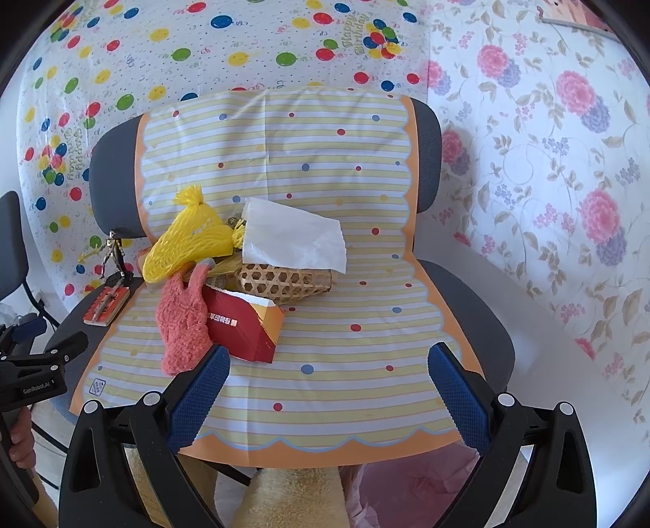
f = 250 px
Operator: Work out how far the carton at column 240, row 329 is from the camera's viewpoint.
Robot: 28.3 cm
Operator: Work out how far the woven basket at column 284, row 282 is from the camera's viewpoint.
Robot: 33.5 cm
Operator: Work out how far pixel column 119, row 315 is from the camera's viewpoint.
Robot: 33.8 cm
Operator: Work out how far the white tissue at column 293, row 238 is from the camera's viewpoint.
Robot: 35.2 cm
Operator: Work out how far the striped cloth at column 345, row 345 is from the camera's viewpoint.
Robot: 31.8 cm
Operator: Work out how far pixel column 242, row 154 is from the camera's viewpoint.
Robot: 38.6 cm
